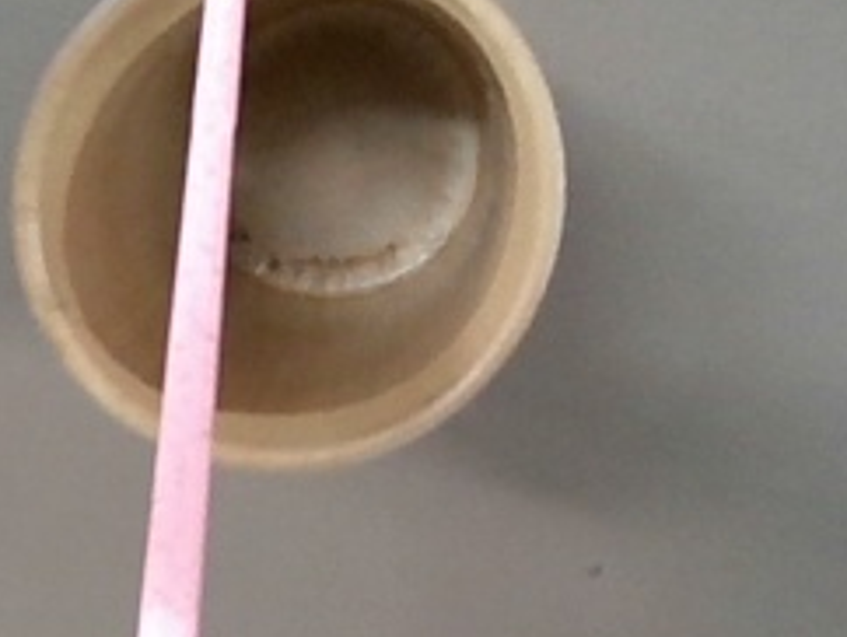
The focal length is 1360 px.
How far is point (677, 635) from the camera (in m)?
0.347
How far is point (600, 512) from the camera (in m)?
0.340
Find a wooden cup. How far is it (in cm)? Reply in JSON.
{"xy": [397, 218], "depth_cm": 31.4}
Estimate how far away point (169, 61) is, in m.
0.219
